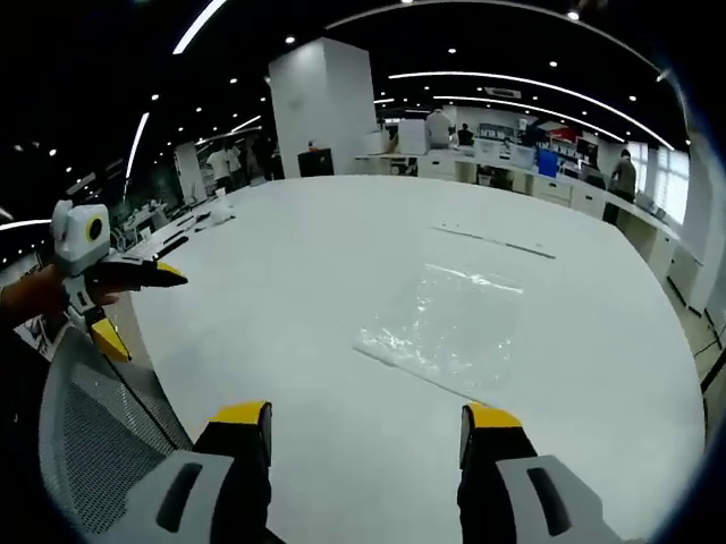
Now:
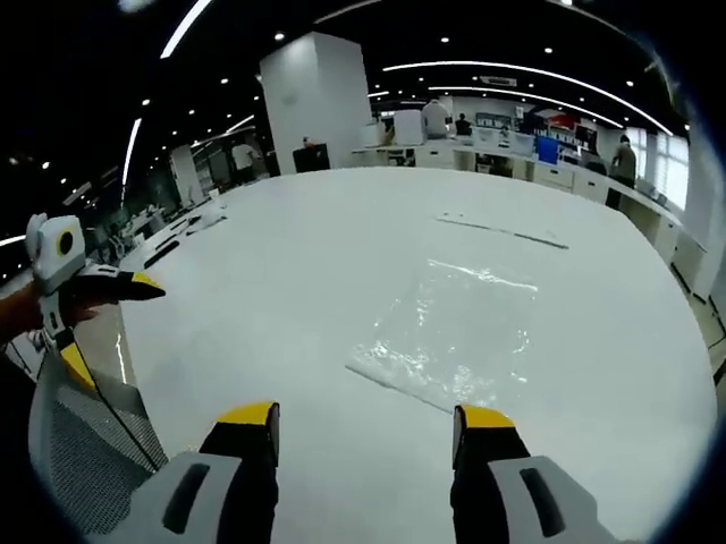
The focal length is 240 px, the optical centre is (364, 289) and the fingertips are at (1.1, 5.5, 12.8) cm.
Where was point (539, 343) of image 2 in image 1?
[525, 340]
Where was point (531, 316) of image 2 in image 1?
[520, 319]
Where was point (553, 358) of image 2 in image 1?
[537, 353]
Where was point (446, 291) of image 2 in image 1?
[441, 292]
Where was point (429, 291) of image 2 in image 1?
[425, 291]
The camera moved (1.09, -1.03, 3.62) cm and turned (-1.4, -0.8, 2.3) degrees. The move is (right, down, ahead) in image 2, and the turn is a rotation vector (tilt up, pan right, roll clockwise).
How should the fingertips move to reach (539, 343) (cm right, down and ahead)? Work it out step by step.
Same point in image 1: (525, 340)
Lens distortion: too large to triangulate
Estimated depth ≈ 20.1 cm
Right of the camera ≈ 18.6 cm
Down from the camera ≈ 5.8 cm
From the fingertips = (right, down, depth) − fingertips = (18.6, 5.8, 20.1) − (1.1, 5.5, 12.8) = (17.5, 0.3, 7.3) cm
Between the fingers? no
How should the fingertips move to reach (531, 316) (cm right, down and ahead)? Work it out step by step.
Same point in image 1: (520, 319)
Lens distortion: too large to triangulate
Estimated depth ≈ 23.2 cm
Right of the camera ≈ 19.7 cm
Down from the camera ≈ 3.2 cm
From the fingertips = (right, down, depth) − fingertips = (19.7, 3.2, 23.2) − (1.1, 5.5, 12.8) = (18.6, -2.3, 10.4) cm
Between the fingers? no
